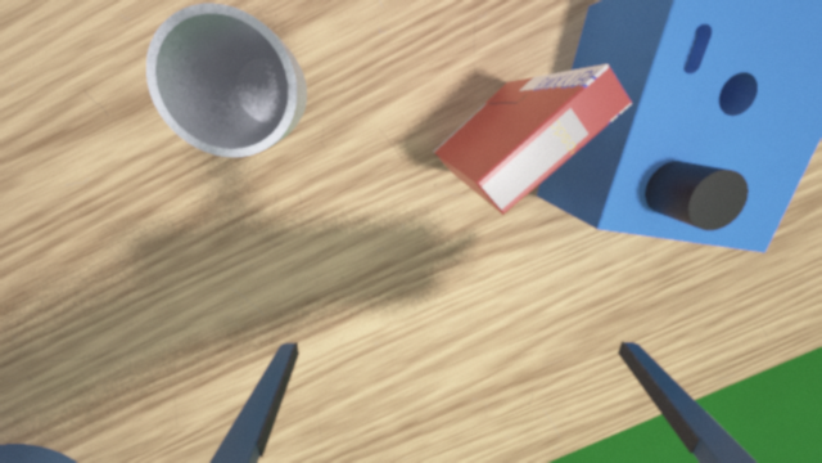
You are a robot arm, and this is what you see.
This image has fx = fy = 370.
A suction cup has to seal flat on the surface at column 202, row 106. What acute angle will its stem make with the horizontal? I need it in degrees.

5

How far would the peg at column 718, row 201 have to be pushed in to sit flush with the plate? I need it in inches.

1

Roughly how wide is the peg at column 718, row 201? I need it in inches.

1

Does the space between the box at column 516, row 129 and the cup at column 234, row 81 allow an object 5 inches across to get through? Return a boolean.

False

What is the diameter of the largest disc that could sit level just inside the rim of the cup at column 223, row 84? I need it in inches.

2

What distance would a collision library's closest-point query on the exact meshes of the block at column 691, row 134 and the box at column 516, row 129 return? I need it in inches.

1

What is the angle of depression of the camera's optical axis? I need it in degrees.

70

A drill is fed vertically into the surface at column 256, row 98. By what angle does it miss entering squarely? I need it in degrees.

0

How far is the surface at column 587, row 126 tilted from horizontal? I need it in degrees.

0

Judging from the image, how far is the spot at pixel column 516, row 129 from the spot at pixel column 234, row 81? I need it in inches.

6

